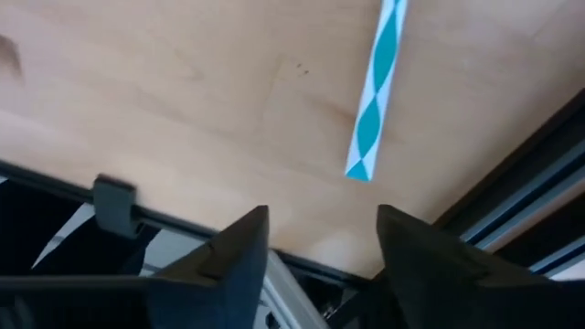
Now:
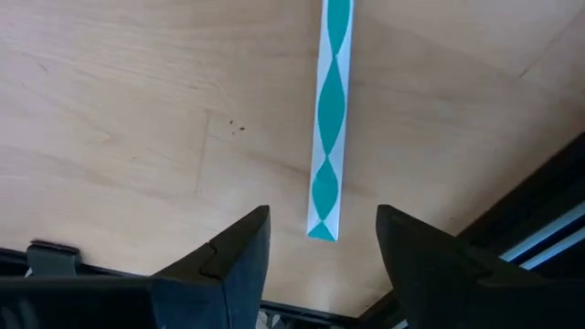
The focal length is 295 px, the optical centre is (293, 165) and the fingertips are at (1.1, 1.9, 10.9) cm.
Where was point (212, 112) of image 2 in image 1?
[285, 56]
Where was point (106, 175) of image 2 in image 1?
[181, 111]
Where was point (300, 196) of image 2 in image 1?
[344, 139]
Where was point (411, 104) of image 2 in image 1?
[449, 59]
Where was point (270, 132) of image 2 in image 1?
[329, 76]
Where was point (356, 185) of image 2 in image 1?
[392, 132]
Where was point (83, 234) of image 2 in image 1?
[144, 170]
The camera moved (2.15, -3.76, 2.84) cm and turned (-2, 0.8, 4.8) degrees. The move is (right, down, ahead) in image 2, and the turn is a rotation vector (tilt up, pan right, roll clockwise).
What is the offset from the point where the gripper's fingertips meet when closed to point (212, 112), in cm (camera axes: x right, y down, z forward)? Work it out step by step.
Match in image 1: (285, 56)
Lens distortion: small
Without the rotation = (285, 56) rotated by (2, -0.8, -4.8) degrees = (271, 45)
Parallax in y = 45 − 112 = -67 px
Pixels from centre = 45 − 165 = -120 px
Depth = (focal length × move down − pixels from centre × move ahead) / parallax = (295 × (-3.76) − (-120) × 2.84) / (-67) = (-1109.2 − (-340.8)) / (-67) = -768.4 / (-67) = 11.5 cm
Right of the camera = (x − centre x) × depth / focal length = (212 − 293) × 11.5 / 295 = -3.2 cm
Down from the camera = (y − centre y) × depth / focal length = (112 − 165) × 11.5 / 295 = -2.1 cm
From the fingertips = (right, down, depth) − fingertips = (-3.2, -2.1, 11.5) − (1.1, 1.9, 10.9) = (-4.3, -4.0, 0.6) cm
Between the fingers? no
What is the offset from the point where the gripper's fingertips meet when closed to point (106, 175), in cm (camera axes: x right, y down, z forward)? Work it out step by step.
Match in image 1: (181, 111)
Lens distortion: small
Without the rotation = (181, 111) rotated by (2, -0.8, -4.8) degrees = (171, 110)
Parallax in x = 171 − 106 = 65 px
Pixels from centre = 171 − 293 = -122 px
Depth = (focal length × move right − pixels from centre × move ahead) / parallax = (295 × 2.15 − (-122) × 2.84) / 65 = (634.25 − (-346.48)) / 65 = 980.73 / 65 = 15.1 cm
Right of the camera = (x − centre x) × depth / focal length = (106 − 293) × 15.1 / 295 = -9.6 cm
Down from the camera = (y − centre y) × depth / focal length = (175 − 165) × 15.1 / 295 = 0.5 cm
From the fingertips = (right, down, depth) − fingertips = (-9.6, 0.5, 15.1) − (1.1, 1.9, 10.9) = (-10.7, -1.4, 4.2) cm
Between the fingers? no
